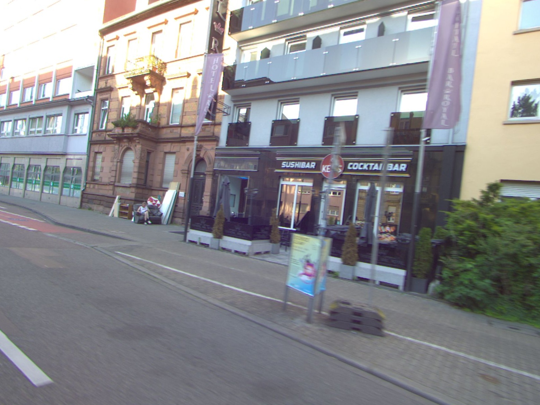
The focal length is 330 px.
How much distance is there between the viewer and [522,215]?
7.79 meters

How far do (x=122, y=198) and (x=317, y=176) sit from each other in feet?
40.2

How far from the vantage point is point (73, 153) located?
25665mm

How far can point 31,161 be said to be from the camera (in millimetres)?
29809

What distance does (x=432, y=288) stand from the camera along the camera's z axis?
311 inches

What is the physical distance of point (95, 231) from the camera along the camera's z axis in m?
12.7

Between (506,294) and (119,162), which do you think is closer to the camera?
(506,294)

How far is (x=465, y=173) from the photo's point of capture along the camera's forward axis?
11.6 m

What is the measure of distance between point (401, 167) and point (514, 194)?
348 cm

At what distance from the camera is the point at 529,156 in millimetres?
10697

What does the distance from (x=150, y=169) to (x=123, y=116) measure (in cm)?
583

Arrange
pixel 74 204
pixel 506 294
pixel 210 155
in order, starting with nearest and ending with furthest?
1. pixel 506 294
2. pixel 210 155
3. pixel 74 204

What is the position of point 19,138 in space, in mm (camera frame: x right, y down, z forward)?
(-23619, -5769, 30690)

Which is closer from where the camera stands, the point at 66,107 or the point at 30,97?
the point at 66,107

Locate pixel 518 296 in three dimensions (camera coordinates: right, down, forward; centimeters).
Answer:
(509, 187, 696)

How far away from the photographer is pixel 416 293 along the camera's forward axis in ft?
26.8

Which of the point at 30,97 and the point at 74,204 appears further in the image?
the point at 30,97

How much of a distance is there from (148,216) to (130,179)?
437cm

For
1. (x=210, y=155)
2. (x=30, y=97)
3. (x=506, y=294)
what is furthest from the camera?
(x=30, y=97)

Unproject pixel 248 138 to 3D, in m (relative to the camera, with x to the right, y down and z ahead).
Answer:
(-1.10, -3.05, 16.70)

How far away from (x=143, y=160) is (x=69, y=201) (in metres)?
10.2

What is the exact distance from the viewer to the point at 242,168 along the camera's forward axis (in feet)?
54.5

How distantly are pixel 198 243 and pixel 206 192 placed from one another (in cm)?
609
